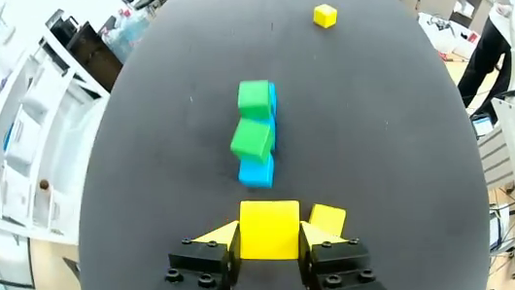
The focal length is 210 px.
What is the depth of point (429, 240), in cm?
17.0
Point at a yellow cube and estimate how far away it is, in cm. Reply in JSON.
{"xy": [269, 224], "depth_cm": 10.4}
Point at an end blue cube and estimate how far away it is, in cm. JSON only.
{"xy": [254, 175], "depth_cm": 20.0}
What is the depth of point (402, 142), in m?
0.222
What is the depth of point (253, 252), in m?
0.097
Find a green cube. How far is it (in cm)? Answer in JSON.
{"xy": [252, 142], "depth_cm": 18.1}
